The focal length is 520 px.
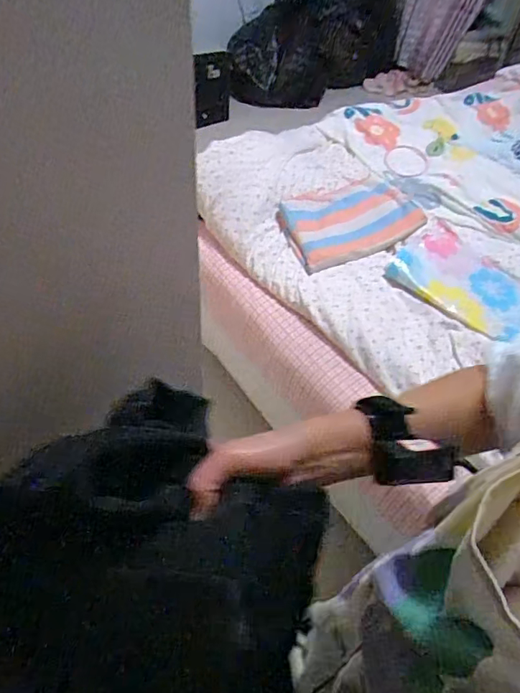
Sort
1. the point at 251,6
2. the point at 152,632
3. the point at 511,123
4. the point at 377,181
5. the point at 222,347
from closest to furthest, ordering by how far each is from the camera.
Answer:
the point at 152,632, the point at 222,347, the point at 377,181, the point at 511,123, the point at 251,6

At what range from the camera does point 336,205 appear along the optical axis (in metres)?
1.309

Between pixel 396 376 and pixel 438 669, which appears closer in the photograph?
pixel 438 669

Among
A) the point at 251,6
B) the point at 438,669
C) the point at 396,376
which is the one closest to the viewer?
the point at 438,669

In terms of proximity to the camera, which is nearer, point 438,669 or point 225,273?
point 438,669

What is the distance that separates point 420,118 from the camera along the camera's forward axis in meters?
1.728

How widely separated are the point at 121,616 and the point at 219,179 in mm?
1026

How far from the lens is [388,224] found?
1.279 m

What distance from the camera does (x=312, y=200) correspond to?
1315 mm

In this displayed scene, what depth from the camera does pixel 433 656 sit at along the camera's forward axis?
272mm

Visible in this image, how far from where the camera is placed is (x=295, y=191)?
4.327 ft

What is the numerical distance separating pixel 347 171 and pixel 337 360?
0.640m

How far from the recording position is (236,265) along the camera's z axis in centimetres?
122.9

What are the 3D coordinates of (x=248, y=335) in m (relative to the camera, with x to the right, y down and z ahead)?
(-0.027, -0.025, 1.157)

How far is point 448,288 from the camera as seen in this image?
118.0 centimetres

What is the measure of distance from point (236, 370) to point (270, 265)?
0.858 feet

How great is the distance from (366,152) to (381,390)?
0.816m

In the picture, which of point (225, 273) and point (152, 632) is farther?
point (225, 273)

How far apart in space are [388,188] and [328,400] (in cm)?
67.4

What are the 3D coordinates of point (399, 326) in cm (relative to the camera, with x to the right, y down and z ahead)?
(29.8, -4.2, 110.0)

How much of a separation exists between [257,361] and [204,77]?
6.294ft

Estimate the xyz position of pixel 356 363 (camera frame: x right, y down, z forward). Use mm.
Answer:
(200, 35, 1068)

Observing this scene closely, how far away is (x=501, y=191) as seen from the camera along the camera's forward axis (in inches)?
56.58
